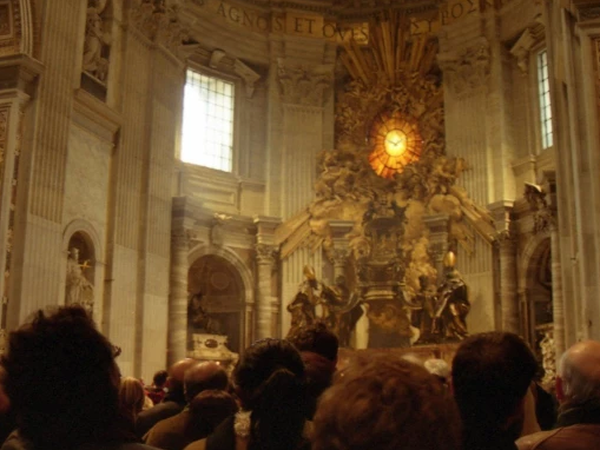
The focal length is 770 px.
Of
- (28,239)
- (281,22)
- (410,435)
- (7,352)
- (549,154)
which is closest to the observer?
(410,435)

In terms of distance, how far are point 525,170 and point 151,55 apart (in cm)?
912

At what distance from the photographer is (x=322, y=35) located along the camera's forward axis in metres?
21.6

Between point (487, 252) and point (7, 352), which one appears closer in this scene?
point (7, 352)

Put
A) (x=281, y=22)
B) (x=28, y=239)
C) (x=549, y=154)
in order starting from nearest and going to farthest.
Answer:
(x=28, y=239), (x=549, y=154), (x=281, y=22)

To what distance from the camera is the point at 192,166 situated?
62.9 feet

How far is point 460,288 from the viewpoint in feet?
57.0

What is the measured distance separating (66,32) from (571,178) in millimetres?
8933

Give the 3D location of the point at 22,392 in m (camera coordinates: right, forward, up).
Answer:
(-0.69, 1.98, -0.42)

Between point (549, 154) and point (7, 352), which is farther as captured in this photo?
point (549, 154)

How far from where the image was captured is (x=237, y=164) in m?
20.4

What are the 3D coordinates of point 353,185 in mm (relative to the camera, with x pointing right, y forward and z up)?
(1404, 20360, 1041)

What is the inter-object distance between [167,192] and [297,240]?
13.4 ft

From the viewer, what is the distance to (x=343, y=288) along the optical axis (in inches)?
746

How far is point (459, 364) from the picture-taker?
7.01 feet

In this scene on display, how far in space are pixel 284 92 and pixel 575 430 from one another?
19.2 meters

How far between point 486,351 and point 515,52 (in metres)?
18.4

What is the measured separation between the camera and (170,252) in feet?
57.2

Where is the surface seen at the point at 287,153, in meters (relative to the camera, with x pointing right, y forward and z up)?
(-0.33, 20.52, 1.88)

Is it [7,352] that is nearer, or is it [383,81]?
[7,352]

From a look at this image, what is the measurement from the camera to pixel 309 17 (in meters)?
21.6

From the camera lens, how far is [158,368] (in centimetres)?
1597

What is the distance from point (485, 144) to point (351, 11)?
5.72 metres
